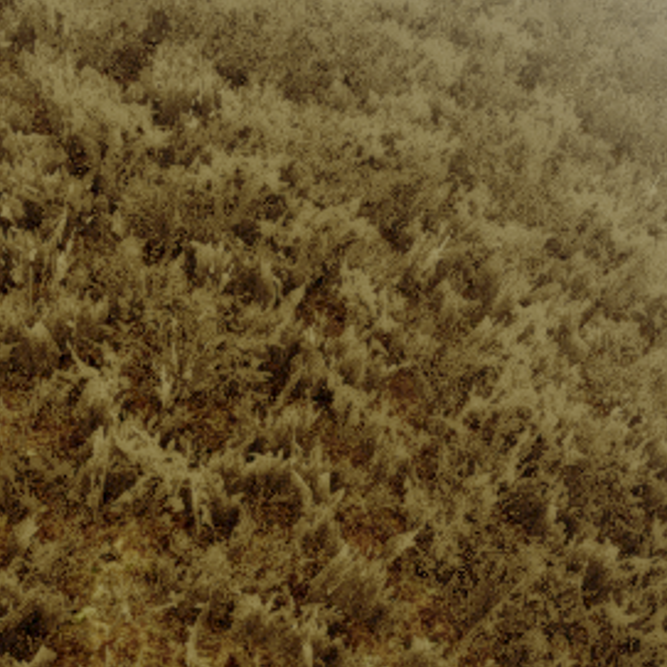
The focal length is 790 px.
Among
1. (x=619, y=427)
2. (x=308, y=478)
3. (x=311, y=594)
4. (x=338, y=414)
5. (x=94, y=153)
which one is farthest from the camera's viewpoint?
(x=94, y=153)

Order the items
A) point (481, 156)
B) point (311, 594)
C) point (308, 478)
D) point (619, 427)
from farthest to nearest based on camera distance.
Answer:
point (481, 156) → point (619, 427) → point (308, 478) → point (311, 594)

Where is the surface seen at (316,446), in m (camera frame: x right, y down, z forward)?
(-0.06, 0.56, 4.01)

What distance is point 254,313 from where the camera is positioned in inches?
175

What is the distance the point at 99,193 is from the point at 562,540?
329cm

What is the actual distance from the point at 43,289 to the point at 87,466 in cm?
133

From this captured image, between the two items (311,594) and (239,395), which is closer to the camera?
(311,594)

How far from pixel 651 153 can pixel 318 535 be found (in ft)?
18.1

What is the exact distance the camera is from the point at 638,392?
475 centimetres

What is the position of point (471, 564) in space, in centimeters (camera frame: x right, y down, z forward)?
(71, 117, 391)

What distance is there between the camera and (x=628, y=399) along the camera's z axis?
4930 mm

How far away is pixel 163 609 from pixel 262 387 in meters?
1.27

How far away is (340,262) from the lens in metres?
4.88

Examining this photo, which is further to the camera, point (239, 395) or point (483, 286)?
point (483, 286)

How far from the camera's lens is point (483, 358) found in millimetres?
4705

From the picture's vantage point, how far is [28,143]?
198 inches

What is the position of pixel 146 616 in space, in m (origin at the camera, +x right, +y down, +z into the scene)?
(-0.72, 1.15, 3.41)

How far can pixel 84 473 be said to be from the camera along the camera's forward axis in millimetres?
3697

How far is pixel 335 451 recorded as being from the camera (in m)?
4.35

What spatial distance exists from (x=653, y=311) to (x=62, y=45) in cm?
461

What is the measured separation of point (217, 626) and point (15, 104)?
3.36 metres

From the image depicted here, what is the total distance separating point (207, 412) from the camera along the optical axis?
4318 millimetres

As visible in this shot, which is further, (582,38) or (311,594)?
(582,38)
